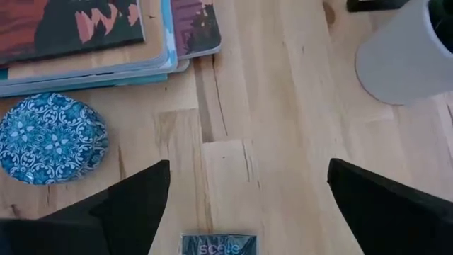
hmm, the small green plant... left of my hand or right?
For the small green plant, it's right.

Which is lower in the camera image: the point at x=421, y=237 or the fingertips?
The point at x=421, y=237 is lower in the camera image.

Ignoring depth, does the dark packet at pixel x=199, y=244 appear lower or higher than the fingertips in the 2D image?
In the 2D image, the dark packet at pixel x=199, y=244 appears lower than the fingertips.

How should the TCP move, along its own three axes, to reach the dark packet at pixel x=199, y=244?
Shift 3.2 centimeters to the left, 8.9 centimeters down and 3.7 centimeters forward.

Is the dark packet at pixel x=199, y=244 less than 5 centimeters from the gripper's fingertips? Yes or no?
No

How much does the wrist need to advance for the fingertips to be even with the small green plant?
6.3 centimeters or so.

